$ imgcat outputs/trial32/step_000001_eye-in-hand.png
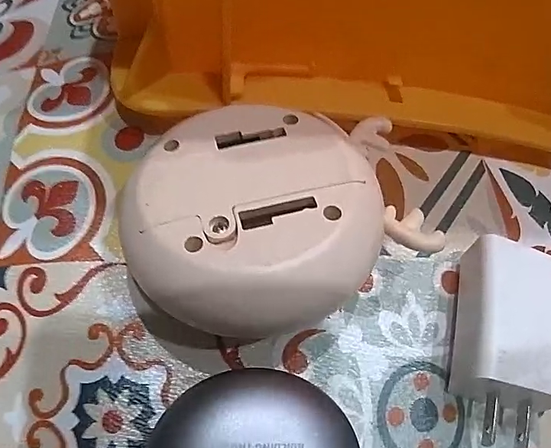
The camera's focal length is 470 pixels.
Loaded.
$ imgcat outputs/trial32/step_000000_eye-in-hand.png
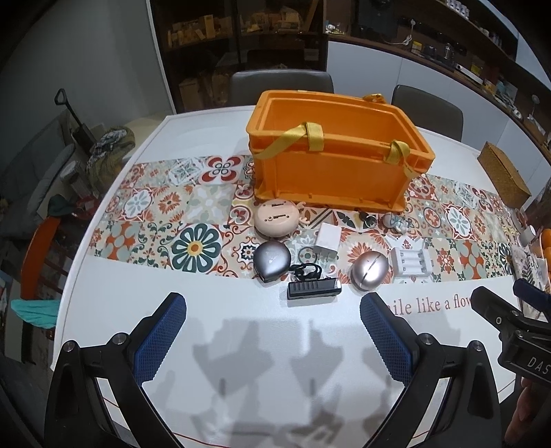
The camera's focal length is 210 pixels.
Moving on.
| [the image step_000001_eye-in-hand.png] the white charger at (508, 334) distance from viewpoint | 4.7 inches. |
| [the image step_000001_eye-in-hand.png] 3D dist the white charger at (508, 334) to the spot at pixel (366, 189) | 2.2 inches. |
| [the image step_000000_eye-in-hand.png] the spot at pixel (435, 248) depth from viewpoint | 12.5 inches. |
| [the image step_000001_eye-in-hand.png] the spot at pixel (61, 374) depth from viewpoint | 4.8 inches. |
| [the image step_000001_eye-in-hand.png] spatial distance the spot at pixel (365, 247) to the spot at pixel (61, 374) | 3.7 inches. |
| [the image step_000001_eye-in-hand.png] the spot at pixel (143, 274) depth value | 4.4 inches. |
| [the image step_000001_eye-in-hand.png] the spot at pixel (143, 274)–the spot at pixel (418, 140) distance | 4.8 inches. |
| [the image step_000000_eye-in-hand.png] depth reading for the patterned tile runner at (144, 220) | 14.8 inches. |
